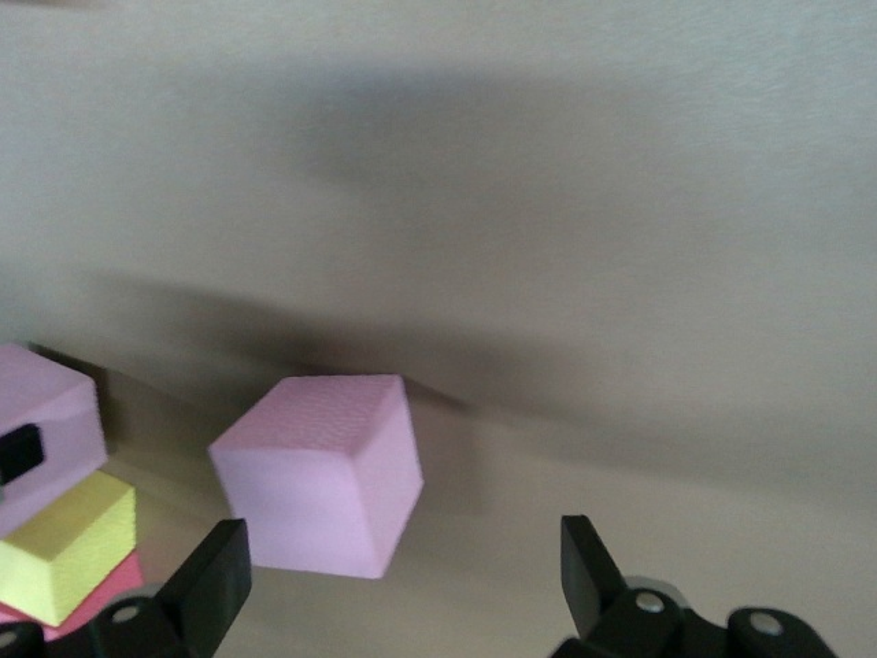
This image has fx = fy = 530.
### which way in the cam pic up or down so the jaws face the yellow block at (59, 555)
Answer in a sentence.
To face the yellow block at (59, 555) head-on, the arm should shift in its camera frame down.

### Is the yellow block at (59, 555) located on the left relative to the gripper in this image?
Yep.

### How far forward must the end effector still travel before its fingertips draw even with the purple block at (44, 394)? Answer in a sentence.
Looking down the gripper's axis, the fingertips are behind the purple block at (44, 394) by 100 mm.

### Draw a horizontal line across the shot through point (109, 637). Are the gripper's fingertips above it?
Yep.

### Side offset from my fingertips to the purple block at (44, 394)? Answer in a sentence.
The horizontal offset in the image from the tool tip to the purple block at (44, 394) is 185 mm left.

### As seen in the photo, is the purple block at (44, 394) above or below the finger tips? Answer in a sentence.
The purple block at (44, 394) appears above the finger tips in the photo.

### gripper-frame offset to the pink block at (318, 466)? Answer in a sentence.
The displacement from the fingertips to the pink block at (318, 466) in the end-effector frame is 34 mm left, 7 mm up and 30 mm forward.

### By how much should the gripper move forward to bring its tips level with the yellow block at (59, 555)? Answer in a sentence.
In the pointing direction, the distance still to close between the jaws and the yellow block at (59, 555) is 108 mm.

